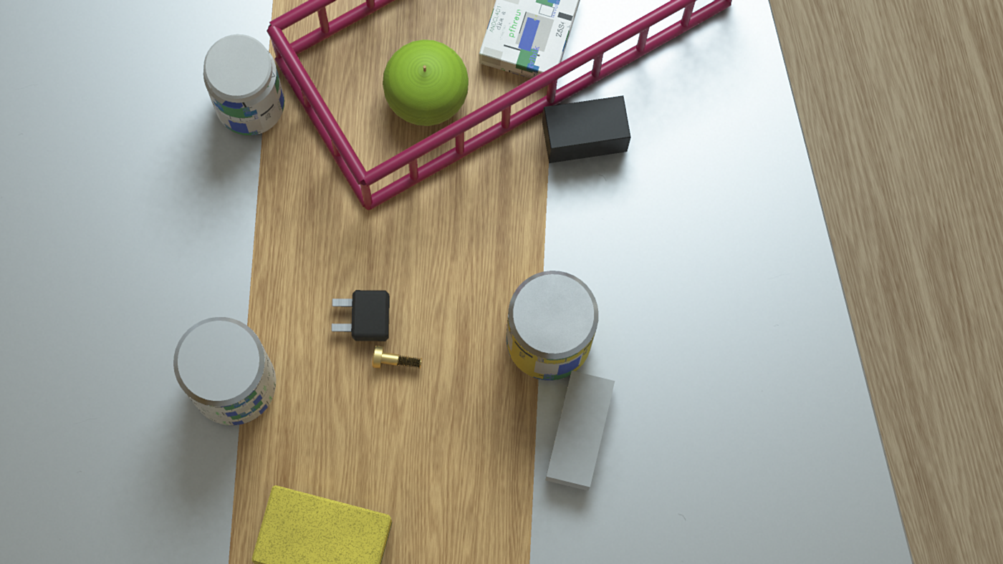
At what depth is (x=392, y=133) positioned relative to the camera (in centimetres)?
185.4

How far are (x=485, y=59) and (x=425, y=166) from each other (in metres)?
0.110

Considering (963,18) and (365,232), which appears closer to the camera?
(365,232)

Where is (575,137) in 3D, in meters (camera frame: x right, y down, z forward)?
(0.064, -0.124, 1.807)

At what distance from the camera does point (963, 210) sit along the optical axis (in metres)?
2.821

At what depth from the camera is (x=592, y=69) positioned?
1.843 m

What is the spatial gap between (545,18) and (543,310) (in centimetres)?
29.2

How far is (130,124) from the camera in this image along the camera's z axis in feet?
6.077

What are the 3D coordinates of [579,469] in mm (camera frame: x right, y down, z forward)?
(65, 158, 1765)

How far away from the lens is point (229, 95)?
5.733 feet

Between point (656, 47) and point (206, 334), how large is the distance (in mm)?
482

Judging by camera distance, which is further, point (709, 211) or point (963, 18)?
point (963, 18)

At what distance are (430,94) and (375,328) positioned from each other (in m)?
0.205

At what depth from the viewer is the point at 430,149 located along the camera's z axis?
69.40 inches

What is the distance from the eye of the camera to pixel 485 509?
70.19 inches

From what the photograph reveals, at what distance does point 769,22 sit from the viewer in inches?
74.06
